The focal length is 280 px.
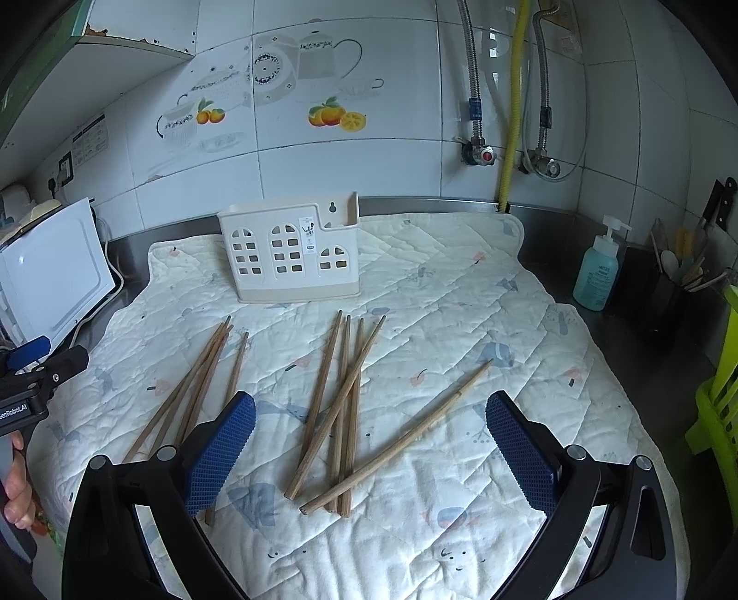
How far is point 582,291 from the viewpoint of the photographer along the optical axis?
384 mm

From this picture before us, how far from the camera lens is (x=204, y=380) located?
0.892ft

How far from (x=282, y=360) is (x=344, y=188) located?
33.5cm

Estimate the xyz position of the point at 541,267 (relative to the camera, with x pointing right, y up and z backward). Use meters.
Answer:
(0.360, 0.095, -0.507)

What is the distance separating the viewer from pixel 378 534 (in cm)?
15.4

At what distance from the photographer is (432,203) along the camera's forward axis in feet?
1.54

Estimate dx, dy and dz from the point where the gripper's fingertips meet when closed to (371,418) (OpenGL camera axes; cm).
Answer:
(0.2, -5.7, -11.1)

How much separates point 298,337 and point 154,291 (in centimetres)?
38.6

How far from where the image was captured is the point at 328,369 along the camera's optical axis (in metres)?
0.29

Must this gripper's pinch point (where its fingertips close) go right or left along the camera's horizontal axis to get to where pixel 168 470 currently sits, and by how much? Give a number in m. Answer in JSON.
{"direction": "left", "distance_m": 0.055}

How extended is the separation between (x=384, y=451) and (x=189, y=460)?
17.8 cm

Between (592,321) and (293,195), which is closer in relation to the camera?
(592,321)

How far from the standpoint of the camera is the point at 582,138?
38.1 cm

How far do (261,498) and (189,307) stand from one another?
35.1cm

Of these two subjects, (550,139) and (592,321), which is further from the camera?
(550,139)

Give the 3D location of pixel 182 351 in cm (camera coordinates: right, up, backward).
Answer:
(-24.6, -5.1, -31.6)

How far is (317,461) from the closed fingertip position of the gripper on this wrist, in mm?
121

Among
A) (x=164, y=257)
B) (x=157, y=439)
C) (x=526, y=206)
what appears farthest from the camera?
(x=164, y=257)

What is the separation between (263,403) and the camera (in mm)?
256

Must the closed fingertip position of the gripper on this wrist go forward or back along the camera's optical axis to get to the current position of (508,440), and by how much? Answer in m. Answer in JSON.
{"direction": "back", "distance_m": 0.046}

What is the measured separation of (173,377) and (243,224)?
21.7cm

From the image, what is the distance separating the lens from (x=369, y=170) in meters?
0.46

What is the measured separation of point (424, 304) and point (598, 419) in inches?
10.77

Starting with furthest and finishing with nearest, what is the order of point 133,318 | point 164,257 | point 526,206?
point 164,257 → point 526,206 → point 133,318

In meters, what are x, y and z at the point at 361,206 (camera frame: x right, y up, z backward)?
(-0.012, 0.190, -0.477)

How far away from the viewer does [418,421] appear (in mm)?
236

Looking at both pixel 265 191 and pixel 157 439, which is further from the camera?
pixel 265 191
